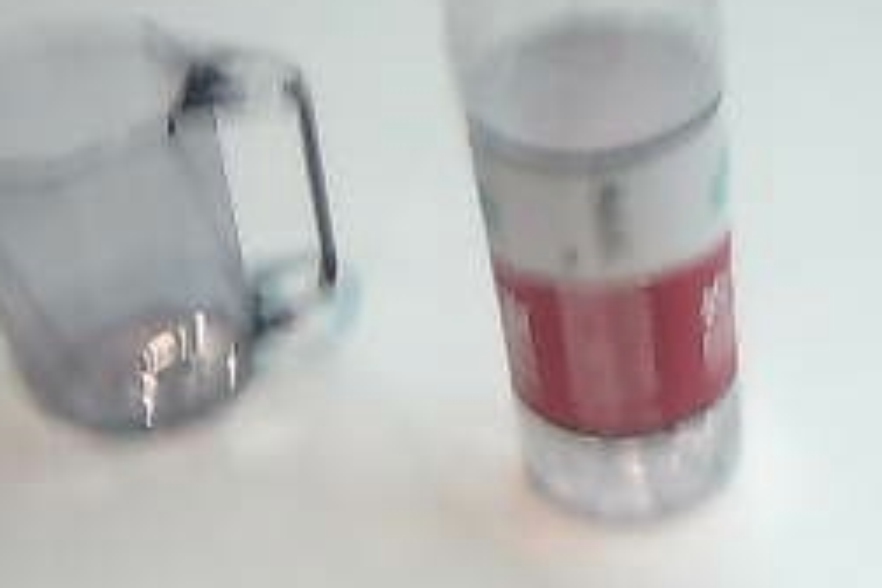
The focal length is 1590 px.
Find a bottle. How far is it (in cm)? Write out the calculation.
Pixel: (579, 5)
Endpoints: (460, 85), (714, 56)
Size in pixels = √((714 − 460)² + (85 − 56)²) = 256 px
Physical size ≈ 5.7 cm
Depth = focal length × physical size ÷ size in pixels = 1590 × 5.7 ÷ 256 = 35.4 cm
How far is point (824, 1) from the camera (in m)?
0.666
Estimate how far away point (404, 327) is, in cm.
52.1
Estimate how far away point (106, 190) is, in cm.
42.2
